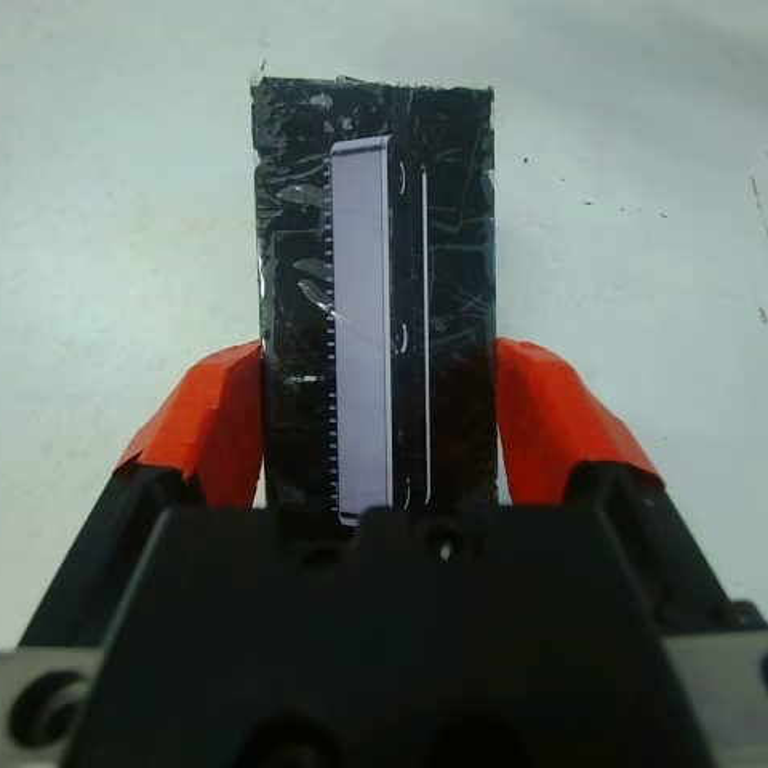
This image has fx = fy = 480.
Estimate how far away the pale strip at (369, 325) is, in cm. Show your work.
Actual size ≈ 1.2 cm
Edges: (335, 326), (389, 325)
Size in pixels = √((389 − 335)² + (326 − 325)²) = 54 px
Distance from the camera = focal length × actual size ÷ size in pixels = 480 × 1.2 ÷ 54 = 10.7 cm
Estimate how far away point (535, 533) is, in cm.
5.6
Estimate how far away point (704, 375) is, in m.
0.179
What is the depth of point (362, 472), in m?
0.110
